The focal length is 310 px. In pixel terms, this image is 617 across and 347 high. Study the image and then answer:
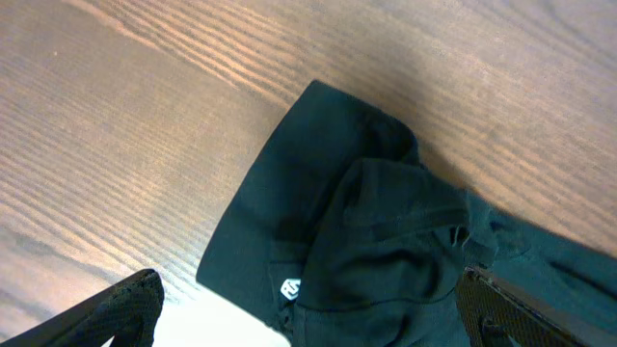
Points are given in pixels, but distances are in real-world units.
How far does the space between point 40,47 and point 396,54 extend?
1.093 ft

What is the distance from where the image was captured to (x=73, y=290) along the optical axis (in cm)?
24.3

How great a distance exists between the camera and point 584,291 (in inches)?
10.49

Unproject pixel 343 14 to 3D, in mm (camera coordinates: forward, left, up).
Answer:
(311, -33, 159)

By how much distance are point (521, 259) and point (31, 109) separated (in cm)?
44.6

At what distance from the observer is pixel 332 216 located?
0.253 meters

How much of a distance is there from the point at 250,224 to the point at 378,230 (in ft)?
0.337

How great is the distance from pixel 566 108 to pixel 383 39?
192 mm

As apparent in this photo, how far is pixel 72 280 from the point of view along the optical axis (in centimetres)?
24.5

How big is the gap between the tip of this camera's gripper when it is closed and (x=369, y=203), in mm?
159

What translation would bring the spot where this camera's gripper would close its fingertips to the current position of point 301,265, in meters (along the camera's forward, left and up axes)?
(0.153, 0.007, -0.039)

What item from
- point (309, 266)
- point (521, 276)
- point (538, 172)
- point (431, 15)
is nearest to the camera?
point (309, 266)

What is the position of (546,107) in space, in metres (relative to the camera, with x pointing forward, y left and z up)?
(0.303, -0.230, 0.065)

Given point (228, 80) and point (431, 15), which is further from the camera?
point (431, 15)

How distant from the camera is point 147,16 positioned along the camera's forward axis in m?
0.297

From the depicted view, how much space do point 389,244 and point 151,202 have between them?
0.198m

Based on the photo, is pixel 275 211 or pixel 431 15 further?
pixel 431 15

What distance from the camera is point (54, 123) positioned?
0.270 meters

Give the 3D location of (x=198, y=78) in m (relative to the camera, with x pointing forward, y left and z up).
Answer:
(0.287, 0.104, 0.088)

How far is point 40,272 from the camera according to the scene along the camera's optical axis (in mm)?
245

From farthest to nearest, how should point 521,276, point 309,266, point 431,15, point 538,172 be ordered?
point 431,15, point 538,172, point 521,276, point 309,266

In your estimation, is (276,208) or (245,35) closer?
(276,208)

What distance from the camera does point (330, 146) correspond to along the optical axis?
0.276 m

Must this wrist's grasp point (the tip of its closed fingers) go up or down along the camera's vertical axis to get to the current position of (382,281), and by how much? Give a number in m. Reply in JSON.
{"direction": "down", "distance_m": 0.049}

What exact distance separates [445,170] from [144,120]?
0.897 ft

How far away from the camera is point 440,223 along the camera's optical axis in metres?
0.243

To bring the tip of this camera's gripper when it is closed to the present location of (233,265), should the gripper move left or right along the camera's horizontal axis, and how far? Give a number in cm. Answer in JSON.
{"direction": "left", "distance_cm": 6.1}
